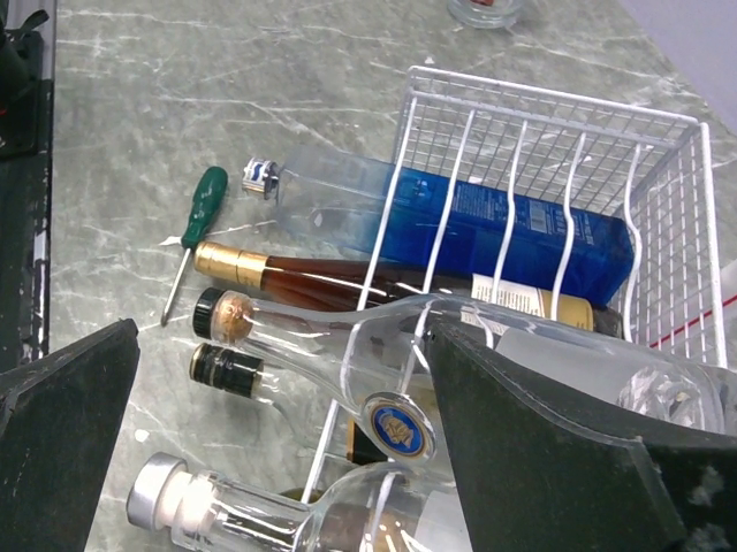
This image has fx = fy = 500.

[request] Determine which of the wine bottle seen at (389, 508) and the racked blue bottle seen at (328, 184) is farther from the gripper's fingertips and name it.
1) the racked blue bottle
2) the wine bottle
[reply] 1
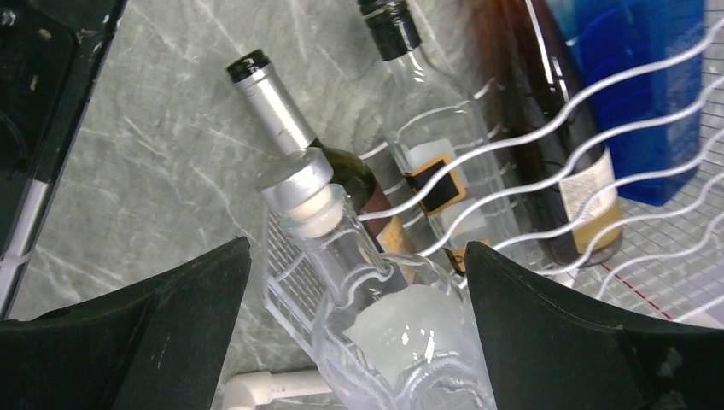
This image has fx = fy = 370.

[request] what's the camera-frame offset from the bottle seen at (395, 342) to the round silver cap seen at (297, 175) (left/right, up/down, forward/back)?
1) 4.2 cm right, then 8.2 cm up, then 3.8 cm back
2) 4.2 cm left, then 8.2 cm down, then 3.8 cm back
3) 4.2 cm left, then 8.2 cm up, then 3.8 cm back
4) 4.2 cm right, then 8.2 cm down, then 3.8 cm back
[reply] 3
